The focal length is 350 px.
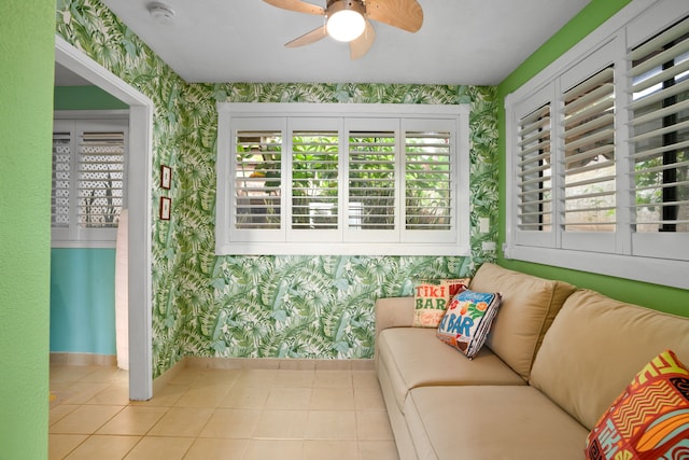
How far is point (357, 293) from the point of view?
10.7ft

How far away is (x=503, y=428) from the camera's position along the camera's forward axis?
1.36 meters

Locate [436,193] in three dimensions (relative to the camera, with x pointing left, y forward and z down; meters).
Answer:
(-0.86, 3.31, -0.34)

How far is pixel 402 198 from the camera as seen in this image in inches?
129

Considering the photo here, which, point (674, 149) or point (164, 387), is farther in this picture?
point (164, 387)

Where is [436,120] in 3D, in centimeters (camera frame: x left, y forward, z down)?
(-86, 332, -103)

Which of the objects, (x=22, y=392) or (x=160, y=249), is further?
(x=160, y=249)

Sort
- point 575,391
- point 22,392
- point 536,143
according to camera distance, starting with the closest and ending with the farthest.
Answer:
1. point 22,392
2. point 575,391
3. point 536,143

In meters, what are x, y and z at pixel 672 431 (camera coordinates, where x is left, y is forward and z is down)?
(-0.85, 0.92, 0.52)

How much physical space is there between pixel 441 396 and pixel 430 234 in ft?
6.04

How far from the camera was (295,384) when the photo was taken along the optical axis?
2965mm

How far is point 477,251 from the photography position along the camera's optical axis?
10.9ft

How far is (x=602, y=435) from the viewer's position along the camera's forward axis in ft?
3.59

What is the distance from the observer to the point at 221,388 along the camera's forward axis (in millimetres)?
2863

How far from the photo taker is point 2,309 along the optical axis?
69cm

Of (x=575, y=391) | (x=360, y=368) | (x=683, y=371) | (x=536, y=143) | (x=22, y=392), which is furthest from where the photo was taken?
(x=360, y=368)

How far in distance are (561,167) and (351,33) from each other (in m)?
1.64

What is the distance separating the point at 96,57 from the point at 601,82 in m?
3.00

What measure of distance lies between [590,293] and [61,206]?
4.28 m

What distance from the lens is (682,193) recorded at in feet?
5.37

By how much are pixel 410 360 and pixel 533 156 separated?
1.88 m

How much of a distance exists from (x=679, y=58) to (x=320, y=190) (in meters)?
2.44

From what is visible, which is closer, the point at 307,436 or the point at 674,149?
the point at 674,149
